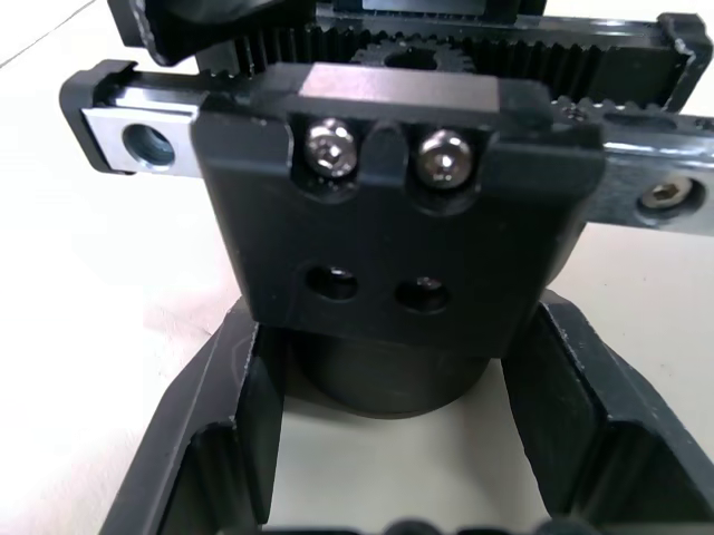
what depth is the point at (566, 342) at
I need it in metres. It's about 0.065 metres away.
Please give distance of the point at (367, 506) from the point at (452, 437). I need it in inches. Roughly 0.8 inches.
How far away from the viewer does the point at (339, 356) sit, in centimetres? I'd estimate 7.8 centimetres.
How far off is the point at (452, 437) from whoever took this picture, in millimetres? Its depth is about 87 millimetres.
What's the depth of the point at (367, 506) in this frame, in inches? The depth is 3.1 inches.
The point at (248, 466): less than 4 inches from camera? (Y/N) Y.
